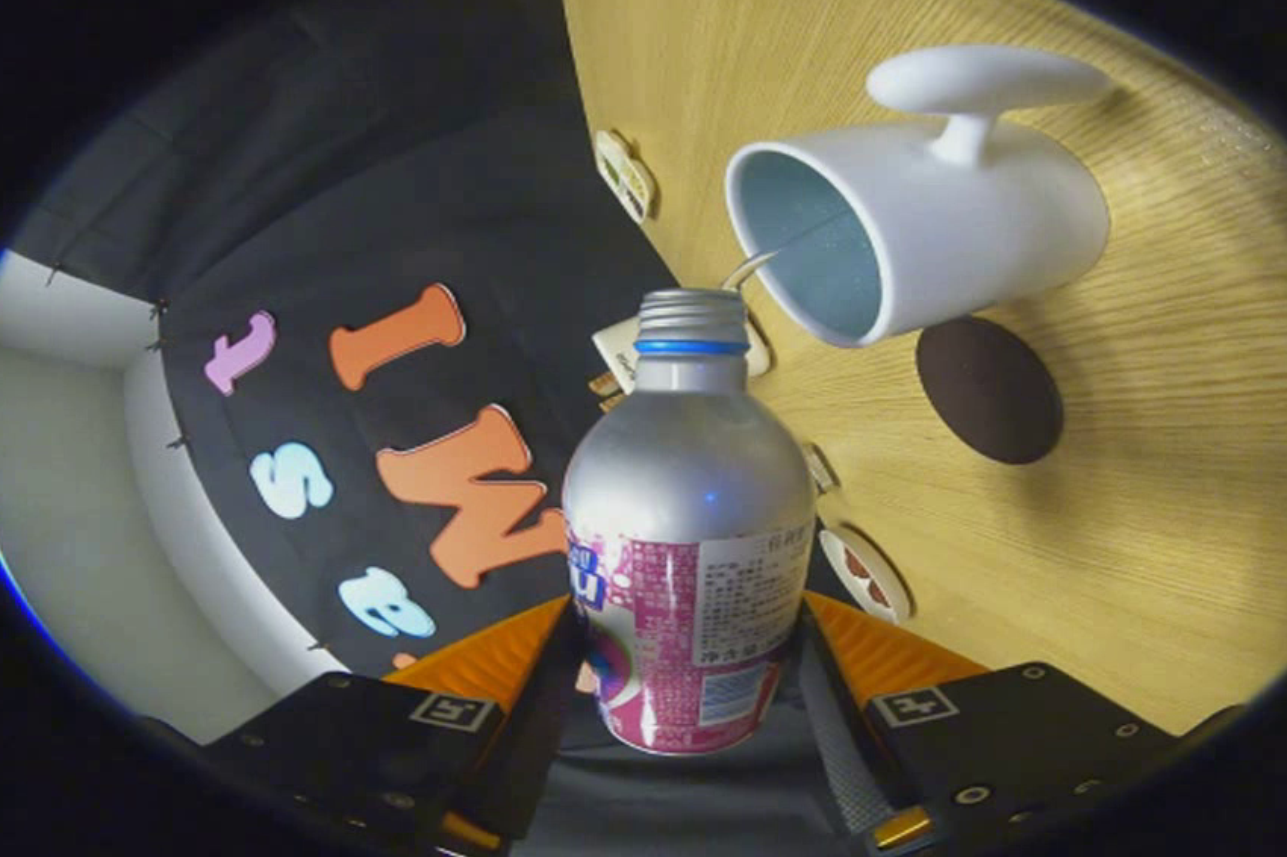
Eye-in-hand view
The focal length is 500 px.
With the gripper opened to 3.7 centimeters, will the bottle at x=688, y=486 fit between the fingers? Return a boolean. false
What's the straight distance from the bottle at x=688, y=486 over to the white cup at x=950, y=214? ~10.1 centimeters
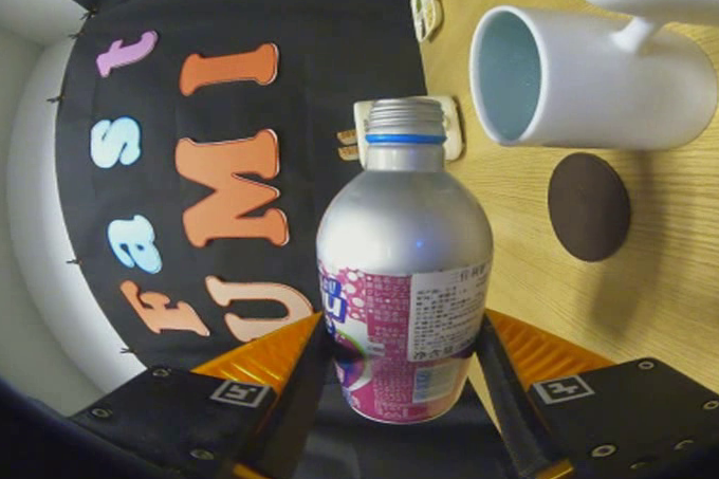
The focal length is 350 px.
What's the straight distance from the bottle at x=404, y=232 over to the white cup at x=587, y=81? ~9.6 centimeters
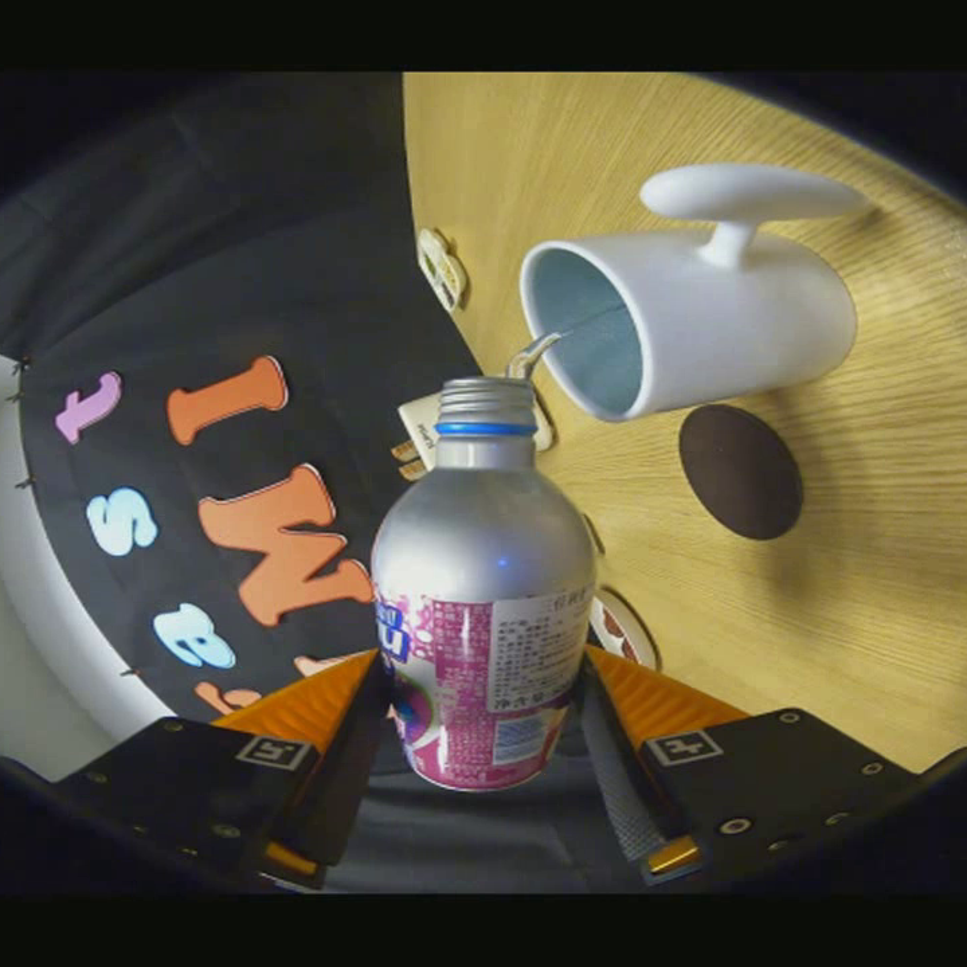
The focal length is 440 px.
What's the straight distance from the bottle at x=482, y=548 over to the white cup at x=715, y=310? ~10.4 centimeters
